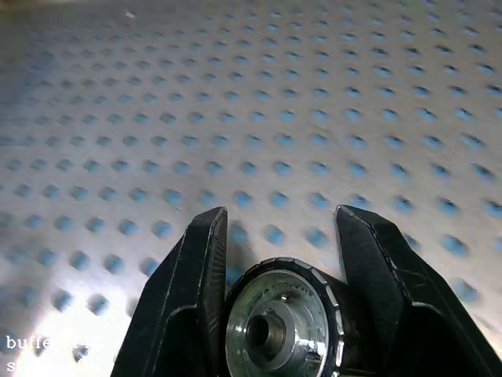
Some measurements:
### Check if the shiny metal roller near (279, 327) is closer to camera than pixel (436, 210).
yes

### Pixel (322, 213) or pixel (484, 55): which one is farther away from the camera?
My answer is pixel (484, 55).

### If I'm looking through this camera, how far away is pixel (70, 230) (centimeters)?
It's roughly 13.2 centimeters from the lens.

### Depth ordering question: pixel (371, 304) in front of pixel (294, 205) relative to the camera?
yes

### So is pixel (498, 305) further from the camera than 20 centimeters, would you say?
no

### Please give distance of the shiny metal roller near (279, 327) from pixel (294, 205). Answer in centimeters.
5.6 centimeters or so.

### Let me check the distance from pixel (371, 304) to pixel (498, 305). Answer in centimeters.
The distance is about 5.2 centimeters.

